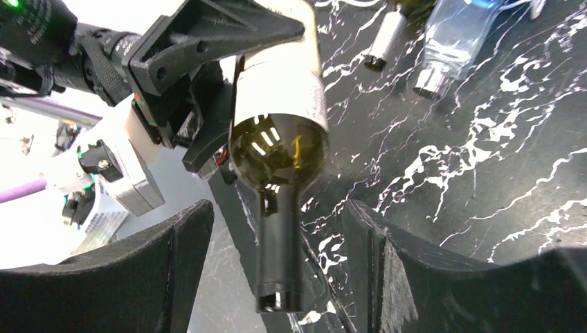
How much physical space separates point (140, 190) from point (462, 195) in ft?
1.040

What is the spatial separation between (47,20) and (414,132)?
0.369 m

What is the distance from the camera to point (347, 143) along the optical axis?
43.8 cm

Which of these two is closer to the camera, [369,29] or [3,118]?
[369,29]

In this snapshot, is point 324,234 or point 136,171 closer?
point 136,171

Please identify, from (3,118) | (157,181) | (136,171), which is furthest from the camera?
(3,118)

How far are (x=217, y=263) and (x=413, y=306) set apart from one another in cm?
52.3

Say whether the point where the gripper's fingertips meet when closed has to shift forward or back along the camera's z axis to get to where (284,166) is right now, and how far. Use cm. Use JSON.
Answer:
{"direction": "forward", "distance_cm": 4.1}

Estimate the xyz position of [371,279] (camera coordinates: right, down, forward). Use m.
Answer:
(0.026, 0.037, 0.101)

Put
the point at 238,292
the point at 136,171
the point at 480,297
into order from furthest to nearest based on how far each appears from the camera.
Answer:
1. the point at 238,292
2. the point at 136,171
3. the point at 480,297

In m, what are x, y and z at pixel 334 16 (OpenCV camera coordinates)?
(0.070, -0.261, 0.511)

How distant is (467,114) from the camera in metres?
0.346

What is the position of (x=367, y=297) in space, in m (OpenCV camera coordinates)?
(0.026, 0.046, 0.108)

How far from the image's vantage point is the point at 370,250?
0.334 ft

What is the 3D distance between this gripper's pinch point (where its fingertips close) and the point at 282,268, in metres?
0.045

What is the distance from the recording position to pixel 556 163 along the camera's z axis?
287 millimetres

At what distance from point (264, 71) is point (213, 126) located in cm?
9.0

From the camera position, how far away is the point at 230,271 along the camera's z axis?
51.9cm

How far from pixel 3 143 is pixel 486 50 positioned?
62.62 inches

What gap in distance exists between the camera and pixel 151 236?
0.093 m

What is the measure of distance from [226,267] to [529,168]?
0.457m

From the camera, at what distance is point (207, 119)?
0.279 m

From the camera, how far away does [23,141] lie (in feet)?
3.856

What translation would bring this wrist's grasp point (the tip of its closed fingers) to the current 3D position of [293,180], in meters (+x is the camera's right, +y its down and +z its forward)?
(0.008, -0.011, 0.043)

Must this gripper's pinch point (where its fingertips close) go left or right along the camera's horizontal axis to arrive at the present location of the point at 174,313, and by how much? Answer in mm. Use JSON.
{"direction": "left", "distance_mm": 32}

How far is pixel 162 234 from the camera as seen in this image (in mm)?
94

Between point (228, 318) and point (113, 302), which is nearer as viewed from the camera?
point (113, 302)
